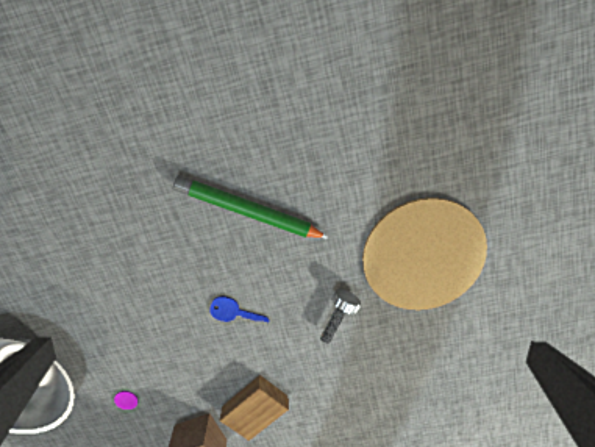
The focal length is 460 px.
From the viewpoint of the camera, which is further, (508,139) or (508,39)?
(508,139)

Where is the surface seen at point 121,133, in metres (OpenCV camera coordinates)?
(-0.129, -0.065, 0.339)

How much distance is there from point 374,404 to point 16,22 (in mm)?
425

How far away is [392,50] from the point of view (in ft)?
1.061

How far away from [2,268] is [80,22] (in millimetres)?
208

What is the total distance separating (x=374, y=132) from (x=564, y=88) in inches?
5.41

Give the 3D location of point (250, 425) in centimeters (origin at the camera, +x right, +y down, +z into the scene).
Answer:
(-4.4, 18.9, 42.5)

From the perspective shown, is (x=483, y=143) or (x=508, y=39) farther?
(x=483, y=143)

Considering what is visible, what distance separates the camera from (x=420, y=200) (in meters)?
0.361

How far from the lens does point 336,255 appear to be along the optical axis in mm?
381

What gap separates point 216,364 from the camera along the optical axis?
0.421 metres

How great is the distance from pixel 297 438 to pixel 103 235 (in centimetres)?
27.4

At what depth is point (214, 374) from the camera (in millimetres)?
425

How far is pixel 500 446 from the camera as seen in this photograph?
0.469 m

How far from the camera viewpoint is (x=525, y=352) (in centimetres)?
42.4

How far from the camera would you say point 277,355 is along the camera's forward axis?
41.8cm
